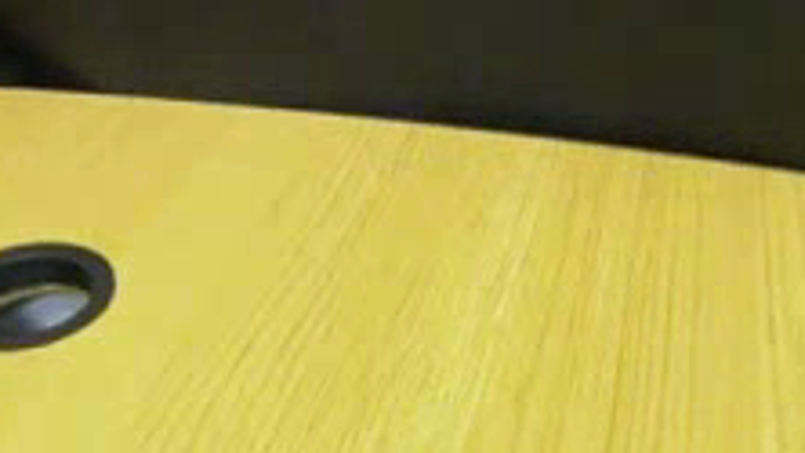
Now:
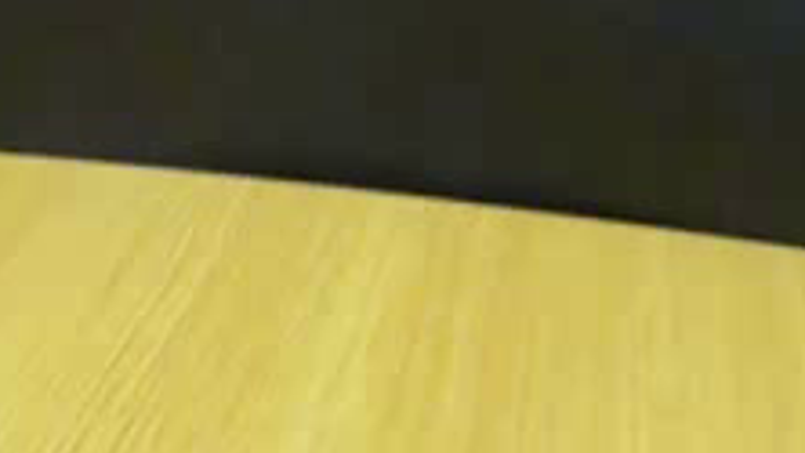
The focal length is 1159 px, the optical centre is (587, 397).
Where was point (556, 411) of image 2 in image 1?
[698, 321]
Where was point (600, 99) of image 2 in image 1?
[732, 50]
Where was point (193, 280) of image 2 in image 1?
[353, 208]
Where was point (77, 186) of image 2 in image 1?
[235, 130]
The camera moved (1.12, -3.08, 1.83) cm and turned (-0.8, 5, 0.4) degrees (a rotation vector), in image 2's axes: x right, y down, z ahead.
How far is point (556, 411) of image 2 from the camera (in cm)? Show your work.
Same point in image 1: (698, 321)
Lens distortion: too large to triangulate
Depth: about 28.8 cm
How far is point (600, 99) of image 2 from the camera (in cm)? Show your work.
Same point in image 1: (732, 50)
Lens distortion: too large to triangulate
Depth: about 35.1 cm
